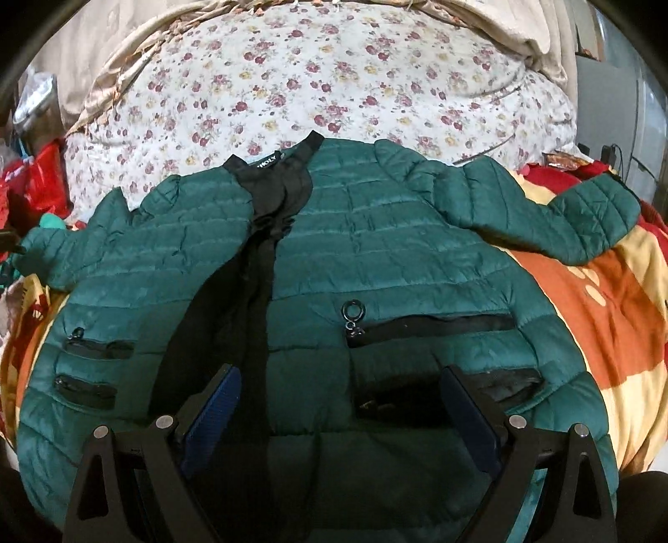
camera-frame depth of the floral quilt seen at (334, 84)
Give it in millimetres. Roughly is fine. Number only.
379
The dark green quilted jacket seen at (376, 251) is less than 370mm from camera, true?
Yes
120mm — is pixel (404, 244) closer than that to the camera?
No
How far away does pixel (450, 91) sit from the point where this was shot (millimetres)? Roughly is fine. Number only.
400
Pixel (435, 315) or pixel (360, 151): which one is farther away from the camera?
pixel (360, 151)
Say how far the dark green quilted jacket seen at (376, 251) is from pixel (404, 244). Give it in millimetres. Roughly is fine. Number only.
27
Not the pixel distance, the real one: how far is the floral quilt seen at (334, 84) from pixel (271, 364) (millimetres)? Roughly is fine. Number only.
516
